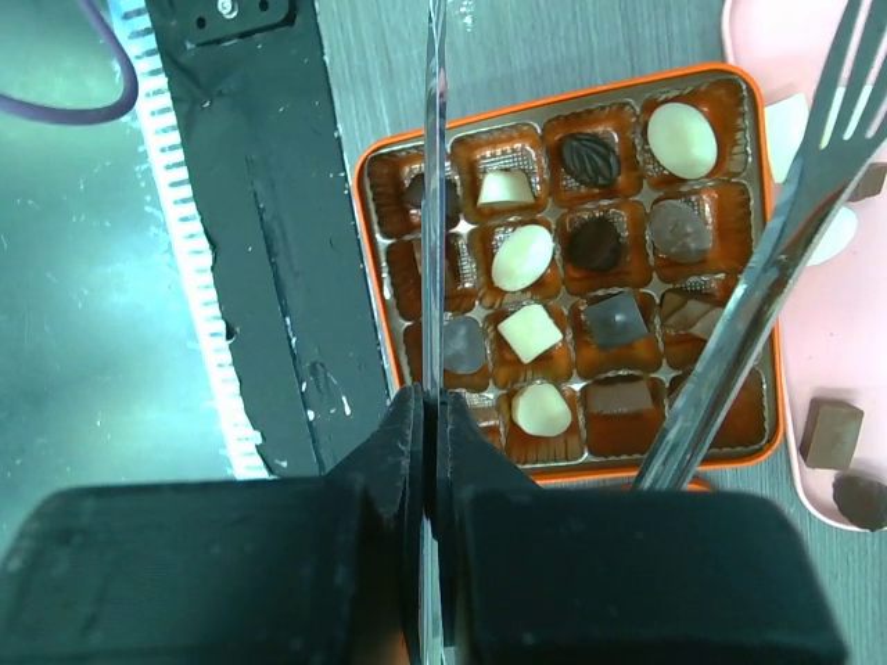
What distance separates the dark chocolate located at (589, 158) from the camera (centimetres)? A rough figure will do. 27
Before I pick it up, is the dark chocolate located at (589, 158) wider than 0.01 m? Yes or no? yes
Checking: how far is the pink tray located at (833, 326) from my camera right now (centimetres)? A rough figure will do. 28
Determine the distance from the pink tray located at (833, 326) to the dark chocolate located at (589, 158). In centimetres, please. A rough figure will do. 16
